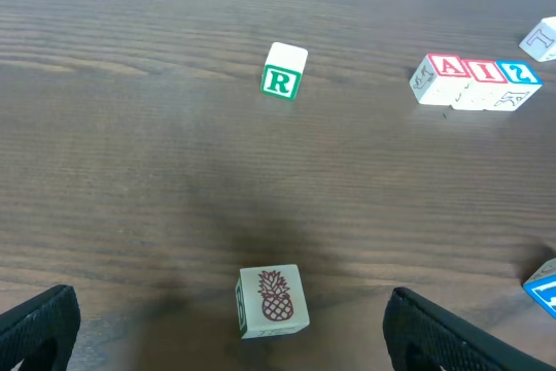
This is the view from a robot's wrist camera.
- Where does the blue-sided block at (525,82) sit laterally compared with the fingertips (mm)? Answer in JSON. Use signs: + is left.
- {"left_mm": -241}
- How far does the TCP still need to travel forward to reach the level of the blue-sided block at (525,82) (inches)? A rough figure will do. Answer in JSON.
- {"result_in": 8}
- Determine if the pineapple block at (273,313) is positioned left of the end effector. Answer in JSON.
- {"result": false}
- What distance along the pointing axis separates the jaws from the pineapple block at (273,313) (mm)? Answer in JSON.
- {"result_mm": 43}
